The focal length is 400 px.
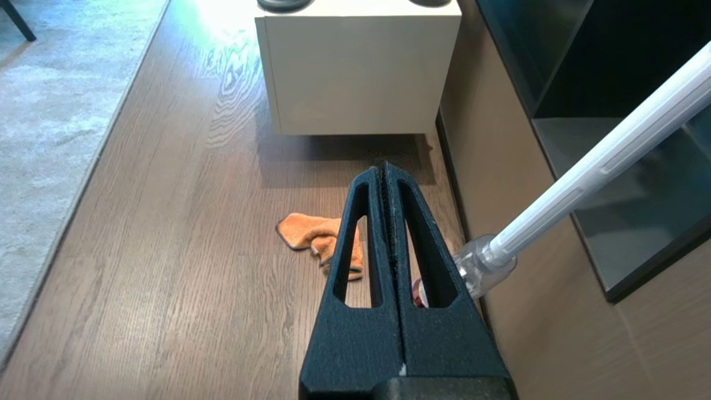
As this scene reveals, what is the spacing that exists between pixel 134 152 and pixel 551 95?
3.212 ft

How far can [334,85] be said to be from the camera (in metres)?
0.84

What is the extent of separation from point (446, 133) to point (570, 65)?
500 mm

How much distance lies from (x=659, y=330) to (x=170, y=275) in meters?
0.82

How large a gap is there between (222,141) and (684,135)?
970mm

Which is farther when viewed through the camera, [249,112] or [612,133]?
[249,112]

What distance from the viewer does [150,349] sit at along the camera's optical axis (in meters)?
0.75

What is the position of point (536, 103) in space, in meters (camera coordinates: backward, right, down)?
(-0.581, 0.261, -0.140)

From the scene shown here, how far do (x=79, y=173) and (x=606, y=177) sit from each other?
3.627 feet

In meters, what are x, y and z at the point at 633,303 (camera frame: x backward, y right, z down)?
(-0.408, 0.281, 0.105)

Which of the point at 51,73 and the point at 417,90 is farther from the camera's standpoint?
the point at 51,73

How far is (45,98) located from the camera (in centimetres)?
114.5

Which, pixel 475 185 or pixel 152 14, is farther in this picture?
pixel 152 14

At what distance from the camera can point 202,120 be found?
3.673 ft

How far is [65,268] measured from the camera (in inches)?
33.21

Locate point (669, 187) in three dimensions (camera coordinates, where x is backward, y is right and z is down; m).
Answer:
(-0.520, 0.405, -0.016)

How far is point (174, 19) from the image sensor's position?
4.631 feet

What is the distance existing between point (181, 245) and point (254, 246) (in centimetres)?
16.1

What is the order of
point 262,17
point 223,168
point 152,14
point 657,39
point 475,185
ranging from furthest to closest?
point 152,14, point 223,168, point 475,185, point 262,17, point 657,39

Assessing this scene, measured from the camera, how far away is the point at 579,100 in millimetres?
568

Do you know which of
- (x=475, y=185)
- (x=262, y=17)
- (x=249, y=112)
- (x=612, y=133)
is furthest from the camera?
(x=249, y=112)

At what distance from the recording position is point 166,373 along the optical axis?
2.388 ft

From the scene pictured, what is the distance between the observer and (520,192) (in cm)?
63.2
